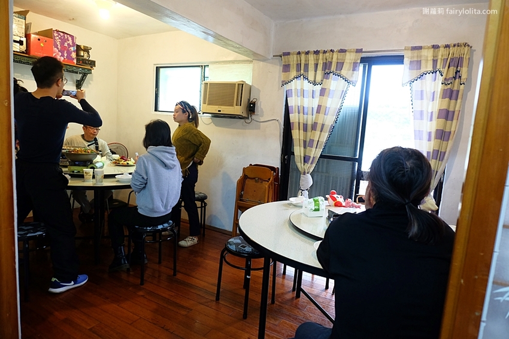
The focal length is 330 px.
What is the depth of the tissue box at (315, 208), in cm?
209.3
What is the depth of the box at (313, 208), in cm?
209.3
